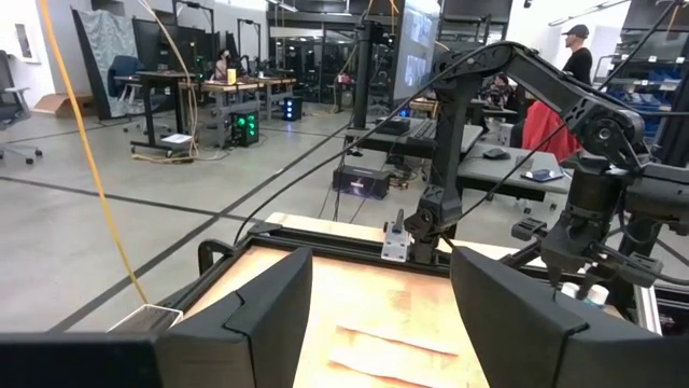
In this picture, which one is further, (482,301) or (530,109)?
(530,109)

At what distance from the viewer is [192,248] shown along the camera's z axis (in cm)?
232.3

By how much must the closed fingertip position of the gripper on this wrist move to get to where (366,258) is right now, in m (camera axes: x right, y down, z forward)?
(0.029, 0.105, 0.604)

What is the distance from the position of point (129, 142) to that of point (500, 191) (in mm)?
4742

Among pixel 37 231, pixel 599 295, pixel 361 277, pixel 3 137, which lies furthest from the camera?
pixel 3 137

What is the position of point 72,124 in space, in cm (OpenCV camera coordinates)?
(-395.4, -104.9, 496.3)

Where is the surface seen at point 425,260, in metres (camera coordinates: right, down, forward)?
(0.157, 0.126, 0.701)

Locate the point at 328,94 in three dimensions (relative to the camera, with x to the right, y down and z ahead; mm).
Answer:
(-317, -1764, 5971)

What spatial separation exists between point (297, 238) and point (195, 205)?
8.083 ft

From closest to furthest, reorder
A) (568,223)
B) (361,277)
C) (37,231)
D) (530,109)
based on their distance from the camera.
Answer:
1. (568,223)
2. (361,277)
3. (37,231)
4. (530,109)

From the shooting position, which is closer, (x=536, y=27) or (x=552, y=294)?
(x=552, y=294)

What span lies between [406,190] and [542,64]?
3200mm

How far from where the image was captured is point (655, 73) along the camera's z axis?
181.28 inches

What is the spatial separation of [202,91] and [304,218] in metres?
4.114

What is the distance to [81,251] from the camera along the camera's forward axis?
2184 millimetres

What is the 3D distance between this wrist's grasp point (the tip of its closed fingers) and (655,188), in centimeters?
46.0

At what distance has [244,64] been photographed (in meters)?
5.399

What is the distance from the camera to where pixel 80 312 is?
1.697 meters

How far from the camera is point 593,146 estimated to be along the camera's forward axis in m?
0.430

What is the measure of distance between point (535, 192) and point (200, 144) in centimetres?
438.4

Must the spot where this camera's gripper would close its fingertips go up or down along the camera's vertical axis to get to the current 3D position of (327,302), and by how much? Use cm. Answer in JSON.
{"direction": "down", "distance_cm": 16.0}

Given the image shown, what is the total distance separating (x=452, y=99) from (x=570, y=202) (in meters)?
0.240

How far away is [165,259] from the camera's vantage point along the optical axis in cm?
217.9

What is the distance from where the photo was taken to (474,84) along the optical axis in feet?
1.878

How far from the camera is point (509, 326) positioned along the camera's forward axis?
0.244 feet

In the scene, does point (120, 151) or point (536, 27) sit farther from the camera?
point (536, 27)

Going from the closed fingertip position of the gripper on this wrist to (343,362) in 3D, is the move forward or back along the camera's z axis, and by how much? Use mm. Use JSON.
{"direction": "forward", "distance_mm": 365}
